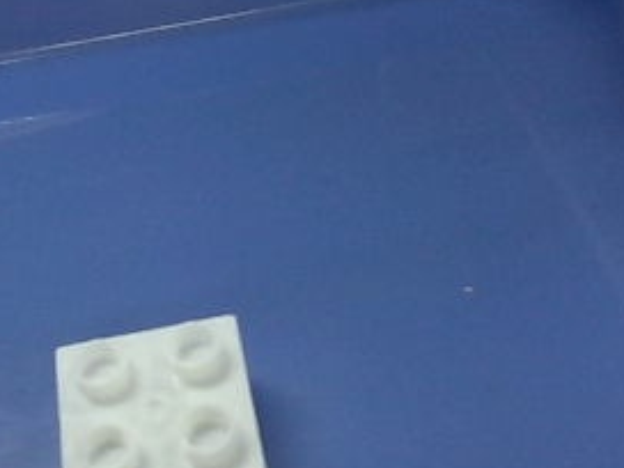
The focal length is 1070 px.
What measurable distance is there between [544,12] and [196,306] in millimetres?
114

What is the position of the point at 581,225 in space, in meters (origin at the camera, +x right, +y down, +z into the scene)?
(0.053, -0.002, 0.220)

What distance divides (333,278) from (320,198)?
21mm

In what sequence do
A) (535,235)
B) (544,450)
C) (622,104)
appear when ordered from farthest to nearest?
(622,104) > (535,235) > (544,450)

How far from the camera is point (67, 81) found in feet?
0.841

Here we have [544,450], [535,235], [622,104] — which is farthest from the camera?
[622,104]

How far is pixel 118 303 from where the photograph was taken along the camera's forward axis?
21.3cm

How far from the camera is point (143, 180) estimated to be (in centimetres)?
23.4

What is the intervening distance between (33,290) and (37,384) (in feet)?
0.077

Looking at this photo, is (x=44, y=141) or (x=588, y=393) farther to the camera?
(x=44, y=141)

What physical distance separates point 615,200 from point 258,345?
0.078m

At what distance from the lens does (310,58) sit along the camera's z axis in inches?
10.09

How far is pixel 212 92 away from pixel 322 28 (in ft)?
0.107

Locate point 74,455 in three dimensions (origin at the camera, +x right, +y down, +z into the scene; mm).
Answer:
(-38, 36, 170)

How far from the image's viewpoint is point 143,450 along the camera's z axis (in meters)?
0.170

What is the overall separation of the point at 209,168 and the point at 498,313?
0.231 feet

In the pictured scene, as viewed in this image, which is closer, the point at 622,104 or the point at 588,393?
the point at 588,393

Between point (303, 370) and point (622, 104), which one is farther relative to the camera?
point (622, 104)

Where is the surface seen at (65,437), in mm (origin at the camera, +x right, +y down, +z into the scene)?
(-40, 34, 172)

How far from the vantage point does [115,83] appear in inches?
10.04

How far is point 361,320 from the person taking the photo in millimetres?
208

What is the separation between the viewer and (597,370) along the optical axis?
0.652ft

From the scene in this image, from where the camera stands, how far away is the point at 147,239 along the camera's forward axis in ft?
0.734
